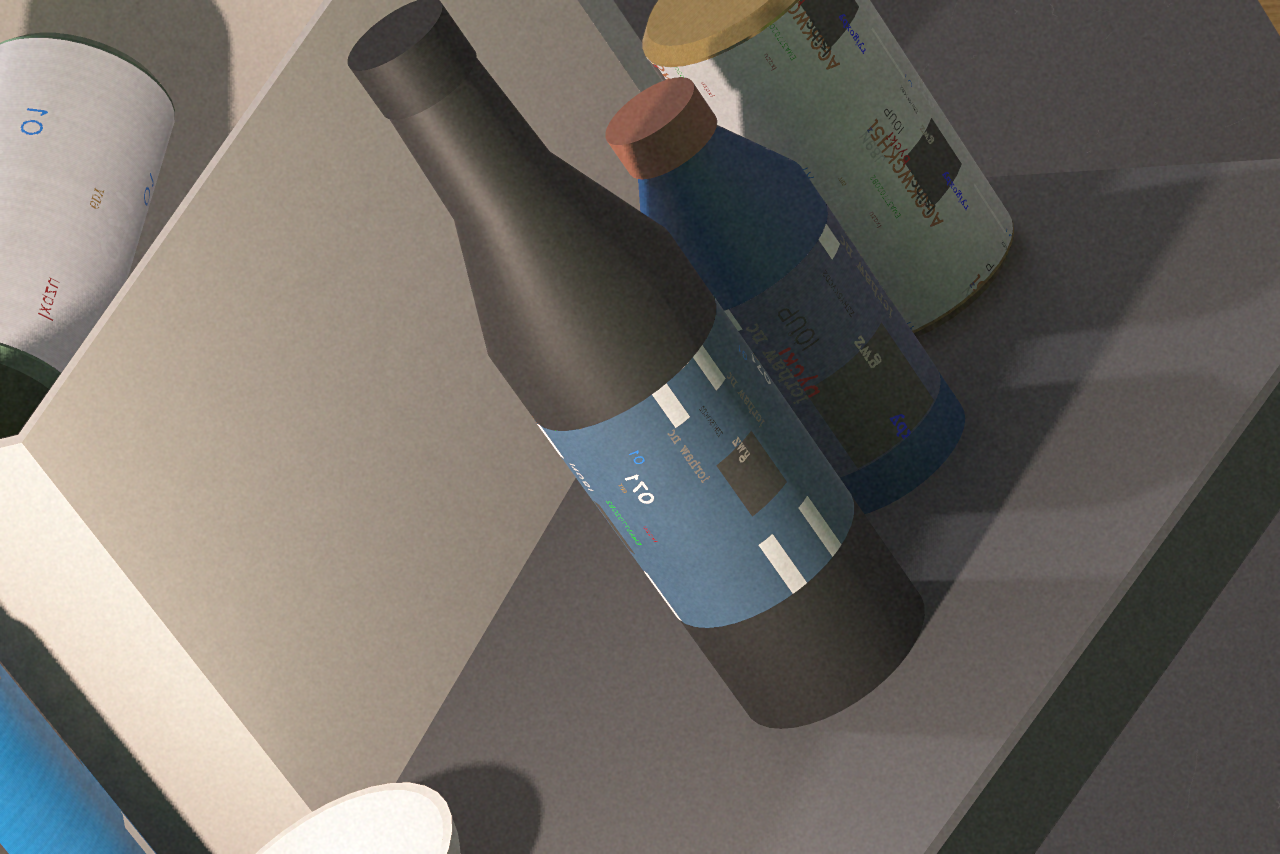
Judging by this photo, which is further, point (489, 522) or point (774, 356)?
point (489, 522)

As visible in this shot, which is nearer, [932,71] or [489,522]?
[489,522]

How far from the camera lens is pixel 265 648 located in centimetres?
148.9

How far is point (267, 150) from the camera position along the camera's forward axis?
152.6 cm

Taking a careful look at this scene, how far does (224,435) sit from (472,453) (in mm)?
110

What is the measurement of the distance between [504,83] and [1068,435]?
25.4cm

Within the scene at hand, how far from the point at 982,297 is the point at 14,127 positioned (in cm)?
31.6

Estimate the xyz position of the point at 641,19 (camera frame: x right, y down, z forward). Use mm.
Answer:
(1, -342, 4239)

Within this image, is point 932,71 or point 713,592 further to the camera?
point 932,71

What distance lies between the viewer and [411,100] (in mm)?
1333

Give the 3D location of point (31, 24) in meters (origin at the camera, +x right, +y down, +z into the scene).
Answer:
(-0.212, -0.140, 1.760)

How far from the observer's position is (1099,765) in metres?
3.01

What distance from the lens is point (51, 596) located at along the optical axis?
1471 millimetres

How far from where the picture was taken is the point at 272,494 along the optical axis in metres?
1.50

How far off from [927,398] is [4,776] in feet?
0.95

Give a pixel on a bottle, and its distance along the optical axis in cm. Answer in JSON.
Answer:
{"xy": [792, 291], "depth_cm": 145.5}

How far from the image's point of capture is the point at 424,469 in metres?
1.56

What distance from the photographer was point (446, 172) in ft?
4.41
